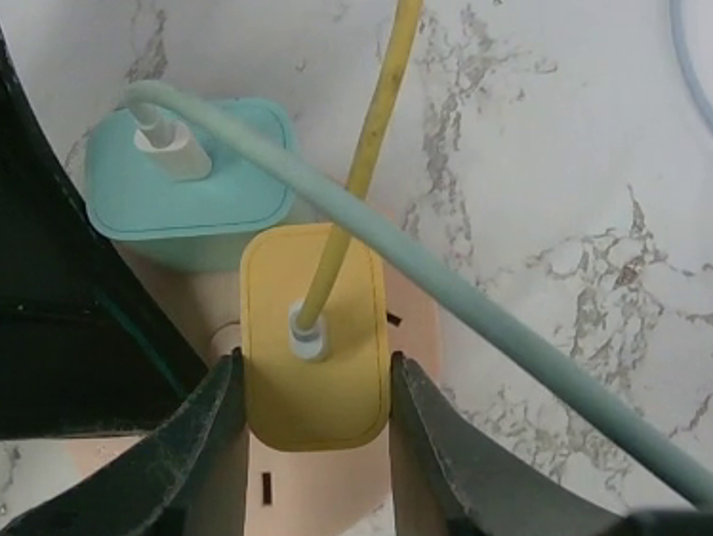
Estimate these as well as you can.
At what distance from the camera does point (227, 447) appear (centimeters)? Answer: 10.3 cm
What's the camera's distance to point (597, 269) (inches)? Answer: 8.2 in
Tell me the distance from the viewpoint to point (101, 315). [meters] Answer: 0.154 m
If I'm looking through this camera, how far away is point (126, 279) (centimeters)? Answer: 15.8 cm
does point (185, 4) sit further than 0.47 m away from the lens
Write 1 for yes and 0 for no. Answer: 0
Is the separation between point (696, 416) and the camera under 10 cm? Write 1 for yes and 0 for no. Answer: 0
